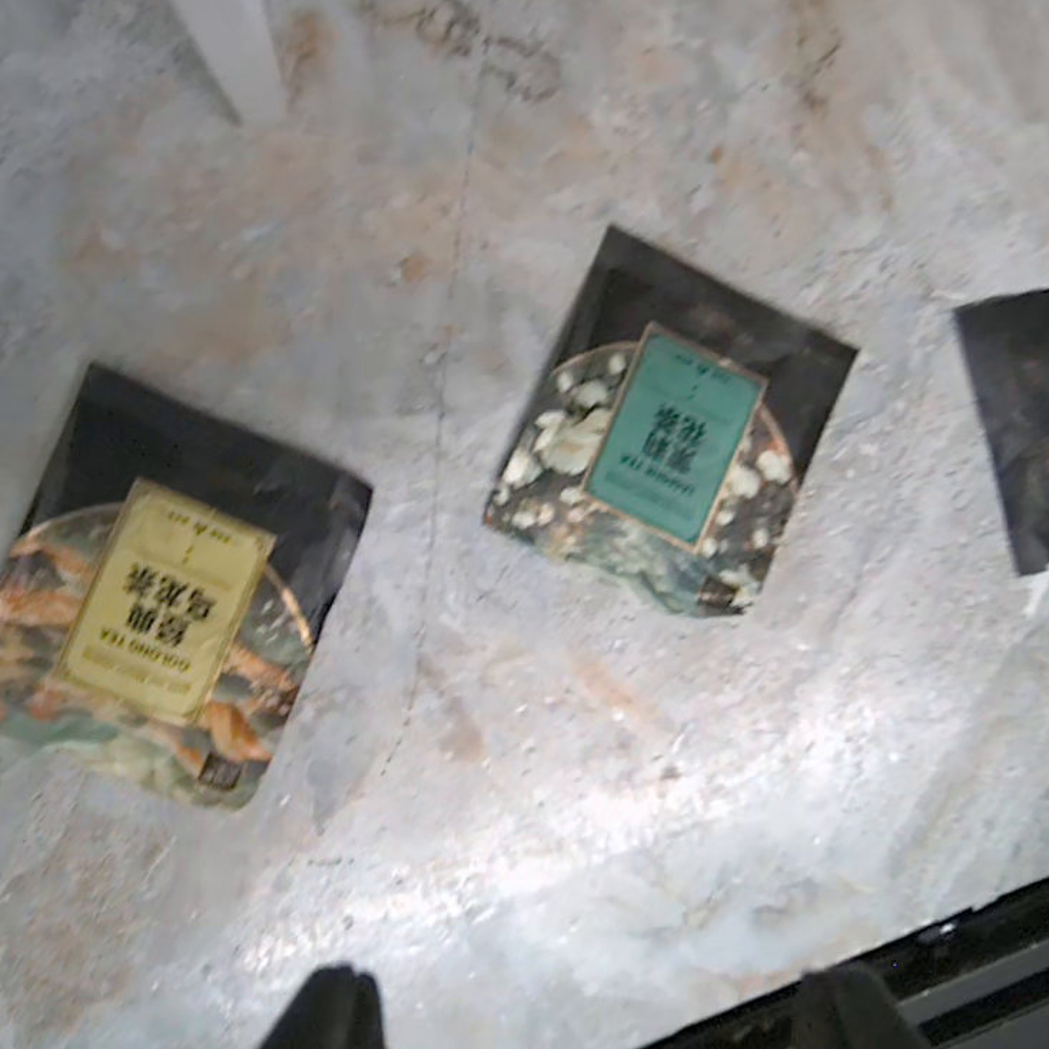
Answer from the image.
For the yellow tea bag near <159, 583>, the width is 3 inches.
